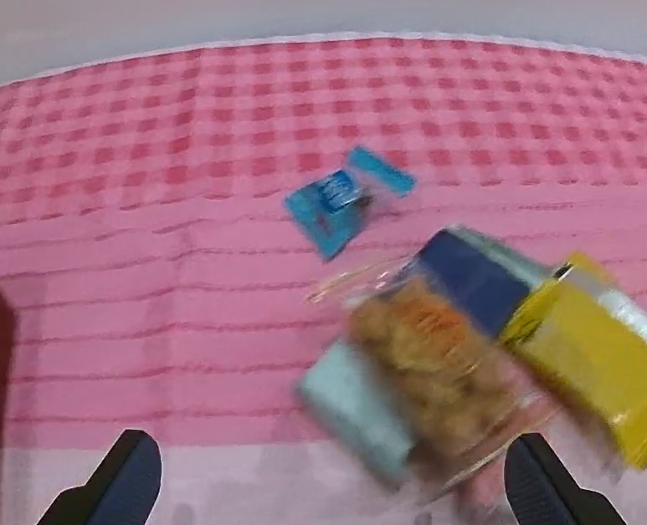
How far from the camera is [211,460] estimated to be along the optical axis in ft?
0.632

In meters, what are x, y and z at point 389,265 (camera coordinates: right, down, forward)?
(0.032, 0.001, 0.251)

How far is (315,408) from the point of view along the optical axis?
0.654ft

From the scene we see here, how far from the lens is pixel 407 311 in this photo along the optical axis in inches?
7.59

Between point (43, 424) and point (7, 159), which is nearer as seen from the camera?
point (43, 424)

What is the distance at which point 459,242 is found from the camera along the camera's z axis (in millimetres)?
238

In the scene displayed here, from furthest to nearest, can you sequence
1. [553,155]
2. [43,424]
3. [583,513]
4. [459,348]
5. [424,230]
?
[553,155], [424,230], [43,424], [459,348], [583,513]

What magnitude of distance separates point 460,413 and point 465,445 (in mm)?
11

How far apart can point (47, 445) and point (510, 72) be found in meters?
0.384

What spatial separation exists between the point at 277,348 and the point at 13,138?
257mm

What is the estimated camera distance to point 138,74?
13.81 inches

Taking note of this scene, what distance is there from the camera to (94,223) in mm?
266

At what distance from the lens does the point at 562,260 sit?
0.252 m

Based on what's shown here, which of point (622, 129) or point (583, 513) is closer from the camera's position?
point (583, 513)

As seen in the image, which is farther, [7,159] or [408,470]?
[7,159]

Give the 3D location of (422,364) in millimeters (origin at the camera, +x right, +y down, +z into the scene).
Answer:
(35, 36, 176)

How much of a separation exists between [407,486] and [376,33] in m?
0.332

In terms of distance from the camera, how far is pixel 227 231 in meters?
0.261

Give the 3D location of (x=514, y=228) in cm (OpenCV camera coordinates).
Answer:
(10.3, -1.9, 26.5)

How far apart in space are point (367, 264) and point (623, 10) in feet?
1.157

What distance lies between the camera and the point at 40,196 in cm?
27.9

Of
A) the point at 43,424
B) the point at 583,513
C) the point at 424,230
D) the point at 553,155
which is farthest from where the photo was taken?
the point at 553,155

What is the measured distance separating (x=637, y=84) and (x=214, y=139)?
1.143ft
